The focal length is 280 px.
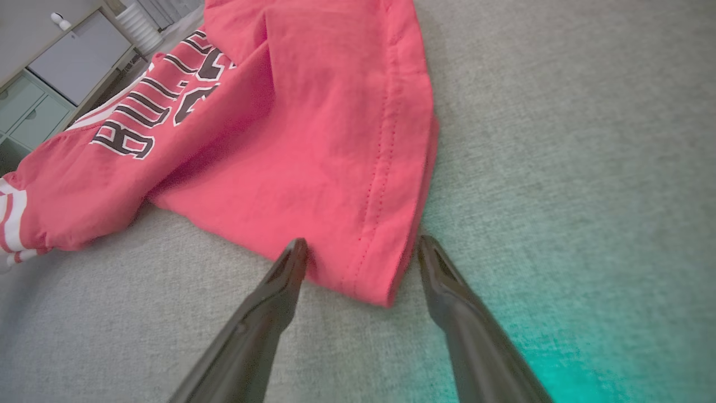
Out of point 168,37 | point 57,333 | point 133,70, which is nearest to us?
point 57,333

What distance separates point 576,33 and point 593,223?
0.293 feet

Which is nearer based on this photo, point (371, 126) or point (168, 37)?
point (371, 126)

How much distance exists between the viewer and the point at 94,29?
200.2 centimetres

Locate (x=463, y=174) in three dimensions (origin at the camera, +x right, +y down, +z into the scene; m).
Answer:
(0.039, -0.018, 0.101)

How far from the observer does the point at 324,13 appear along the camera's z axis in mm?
120

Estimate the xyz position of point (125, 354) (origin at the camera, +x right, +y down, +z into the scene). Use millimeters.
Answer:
(-110, 61, 126)

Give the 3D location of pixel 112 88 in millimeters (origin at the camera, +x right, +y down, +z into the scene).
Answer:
(-2027, -1120, 2186)

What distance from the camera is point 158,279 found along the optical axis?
0.447 ft

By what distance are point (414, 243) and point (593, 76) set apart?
0.092 meters

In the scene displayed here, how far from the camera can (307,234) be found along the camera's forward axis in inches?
4.31

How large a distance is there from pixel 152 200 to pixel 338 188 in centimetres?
12.2

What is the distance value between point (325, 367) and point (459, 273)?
53 mm

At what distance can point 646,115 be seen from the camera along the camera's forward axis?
0.087 metres

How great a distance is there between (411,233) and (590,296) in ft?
0.173

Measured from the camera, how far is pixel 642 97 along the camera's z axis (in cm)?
9.0

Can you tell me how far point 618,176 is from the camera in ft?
0.270

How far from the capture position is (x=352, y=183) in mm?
106

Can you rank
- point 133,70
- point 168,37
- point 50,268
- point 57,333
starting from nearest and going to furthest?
point 57,333
point 50,268
point 133,70
point 168,37

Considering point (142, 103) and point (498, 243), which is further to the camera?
point (142, 103)

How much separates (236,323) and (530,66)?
0.143 metres

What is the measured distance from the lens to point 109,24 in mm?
2137
